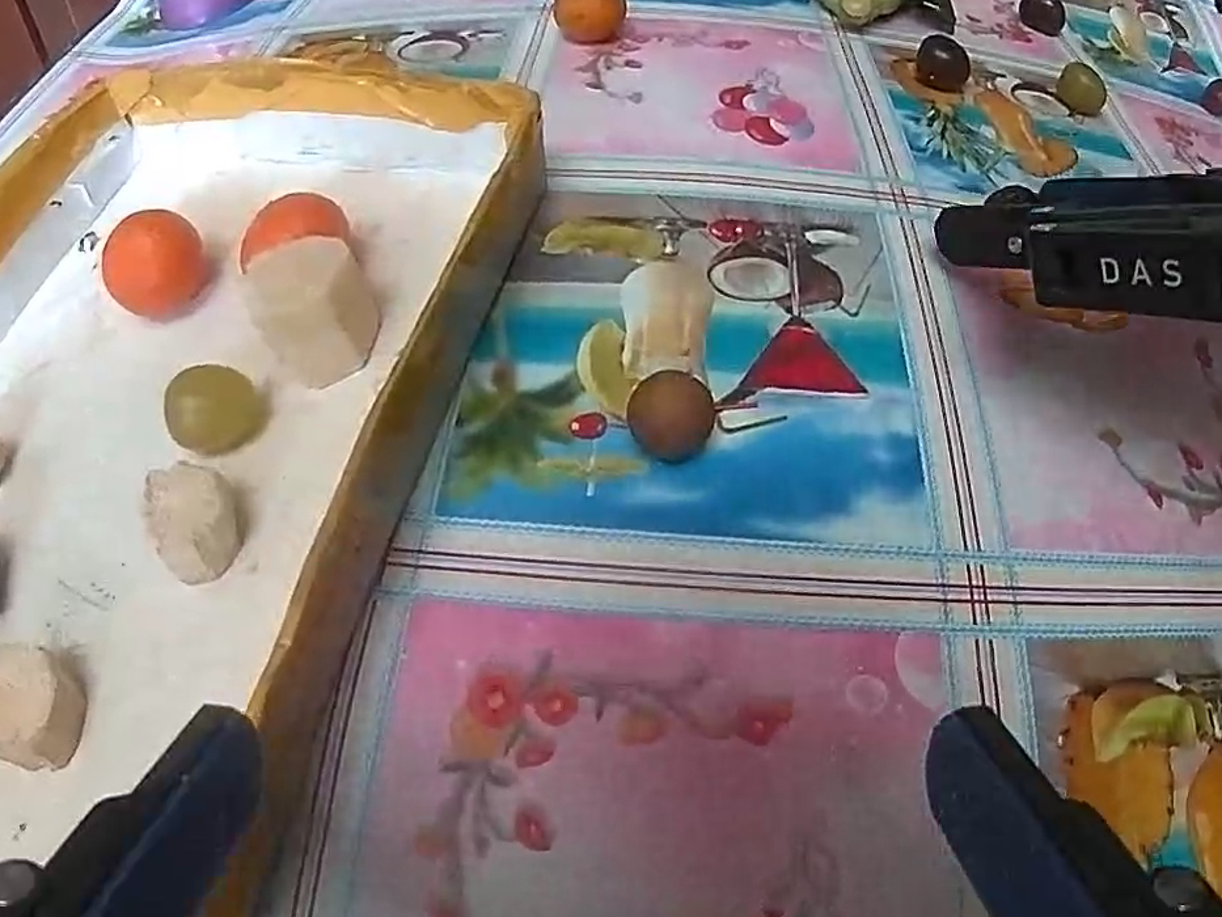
Prompt: If the round brown fruit near (672, 419) were picked up and set down at the green fruit near (214, 408), which way would it have moved across the image: left or right?
Response: left

Prompt: Would the round brown fruit near (672, 419) be too wide for fingers opened to 1 centimetre?
Response: yes

